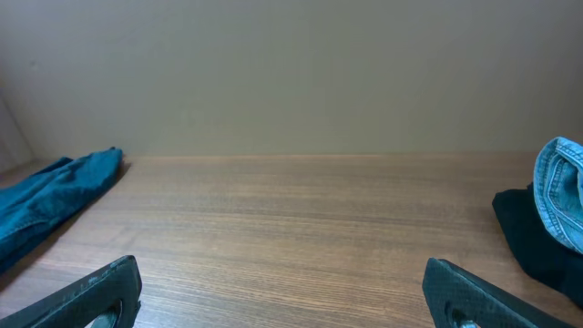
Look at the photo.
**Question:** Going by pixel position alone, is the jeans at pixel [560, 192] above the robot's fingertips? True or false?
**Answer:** True.

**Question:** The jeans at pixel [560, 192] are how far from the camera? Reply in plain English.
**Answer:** From the lens, the jeans at pixel [560, 192] are about 28.9cm away.

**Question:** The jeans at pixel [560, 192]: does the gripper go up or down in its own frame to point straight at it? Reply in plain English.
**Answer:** To aim directly at the jeans at pixel [560, 192], the end effector must shift, in its own frame, down.

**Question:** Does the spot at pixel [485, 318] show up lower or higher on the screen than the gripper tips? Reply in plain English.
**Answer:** In the picture, the spot at pixel [485, 318] appears lower than the gripper tips.

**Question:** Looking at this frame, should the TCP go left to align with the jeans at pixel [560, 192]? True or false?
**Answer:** false

